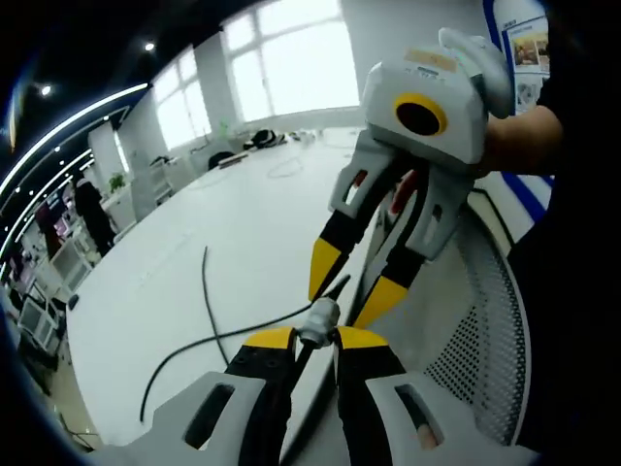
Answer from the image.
**Of the two, point <273, 369> and point <195, 147>, which is closest to the camera?**
point <273, 369>

**Of the two, point <174, 345> and point <321, 143>, which is closest to the camera?**
point <174, 345>

**Of the two, point <180, 153> and point <365, 164>, which is closest to the camera?**
point <365, 164>

**Give an estimate of the distance between point <273, 369> and point <195, 147>. (Unit: centimetres) Round it. Just the number.**
384

